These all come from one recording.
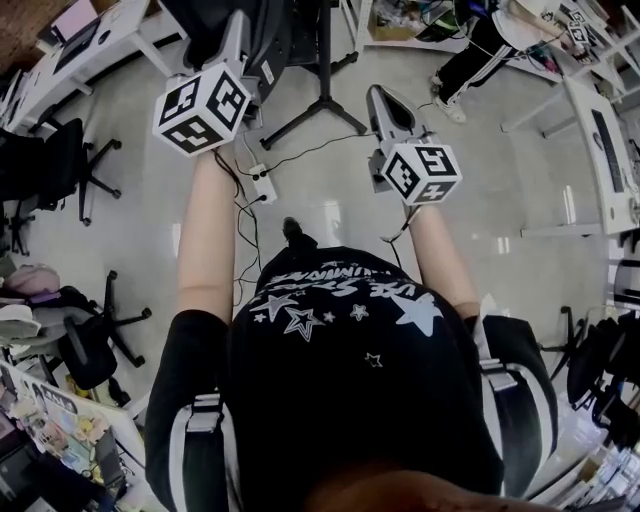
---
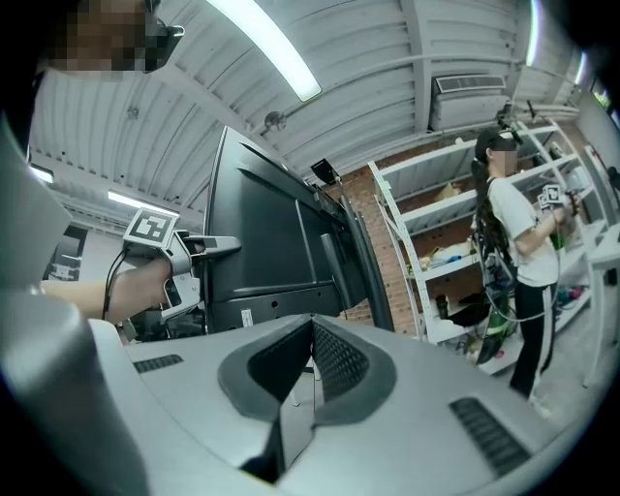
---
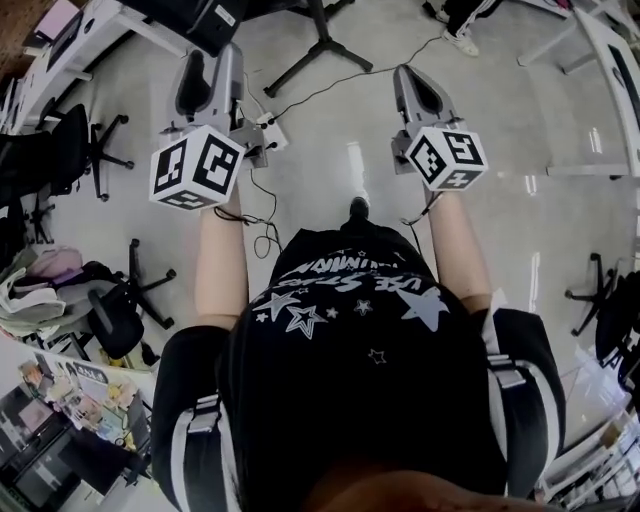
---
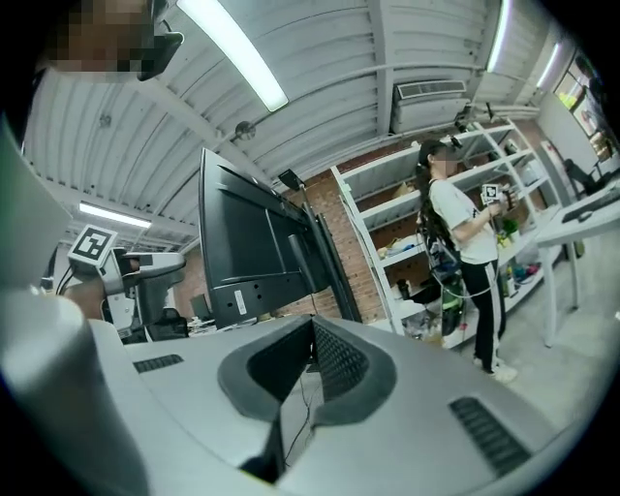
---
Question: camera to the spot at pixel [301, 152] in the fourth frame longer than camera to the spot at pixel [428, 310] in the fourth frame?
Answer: Yes

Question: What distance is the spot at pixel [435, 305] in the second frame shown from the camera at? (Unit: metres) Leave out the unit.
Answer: 0.92

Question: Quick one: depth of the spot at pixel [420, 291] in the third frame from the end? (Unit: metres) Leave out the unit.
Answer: 0.78

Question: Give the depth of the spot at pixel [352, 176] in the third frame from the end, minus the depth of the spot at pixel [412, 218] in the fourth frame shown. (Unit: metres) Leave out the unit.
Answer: 0.32

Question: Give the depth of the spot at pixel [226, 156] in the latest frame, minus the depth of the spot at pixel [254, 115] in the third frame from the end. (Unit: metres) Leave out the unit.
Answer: 0.42

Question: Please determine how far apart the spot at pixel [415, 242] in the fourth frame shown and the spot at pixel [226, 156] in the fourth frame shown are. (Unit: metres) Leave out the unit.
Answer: 2.42

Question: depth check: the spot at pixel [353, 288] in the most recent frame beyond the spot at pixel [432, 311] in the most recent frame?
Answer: Yes

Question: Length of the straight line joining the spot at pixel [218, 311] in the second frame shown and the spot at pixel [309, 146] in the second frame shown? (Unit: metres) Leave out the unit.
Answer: 2.17

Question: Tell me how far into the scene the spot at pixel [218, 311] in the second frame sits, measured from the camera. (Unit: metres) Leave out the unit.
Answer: 0.20

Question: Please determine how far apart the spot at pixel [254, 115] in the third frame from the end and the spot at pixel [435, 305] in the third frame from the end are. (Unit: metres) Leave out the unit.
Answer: 2.52

